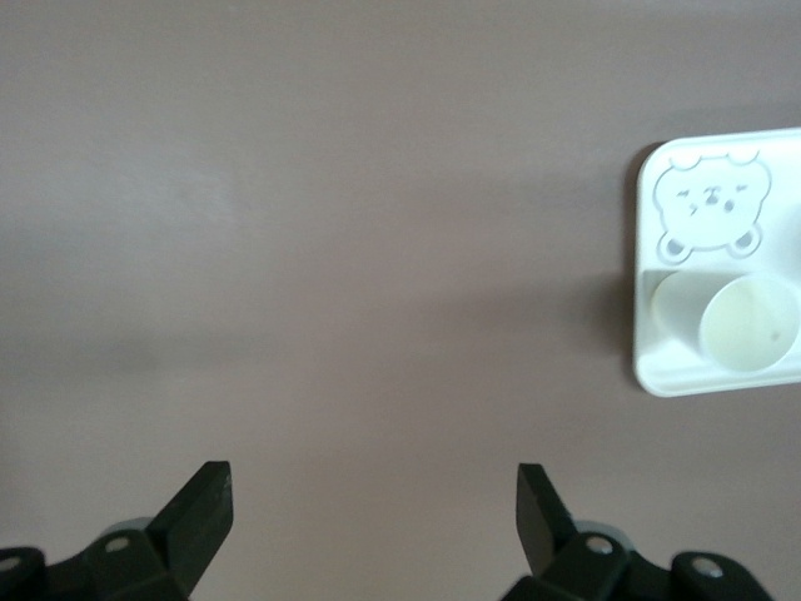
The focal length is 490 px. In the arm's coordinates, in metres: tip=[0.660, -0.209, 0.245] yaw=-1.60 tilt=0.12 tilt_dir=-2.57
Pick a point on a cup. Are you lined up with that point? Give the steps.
Cup: pixel (739, 319)
Going straight down, the gripper lands at: (372, 324)
Offset right in the picture ≈ 0.271 m
Offset up in the picture ≈ 0.011 m
Picture right, in the arm's axes = (cos(yaw), sin(yaw)) = (cos(-1.60), sin(-1.60)) = (-0.029, -1.000)
Picture up, in the arm's axes = (-sin(yaw), cos(yaw)) = (1.000, -0.029)
Move = offset right × picture right + offset up × picture up = 0.271 × (-0.029, -1.000) + 0.011 × (1.000, -0.029) = (0.003, -0.271) m
Goal = tip + move = (0.660, -0.209) + (0.003, -0.271) = (0.663, -0.480) m
Length of the move = √(0.003² + (-0.271)²) = 0.271 m
Lined up (within 0.02 m)? 0.271 ≥ 0.02, so no
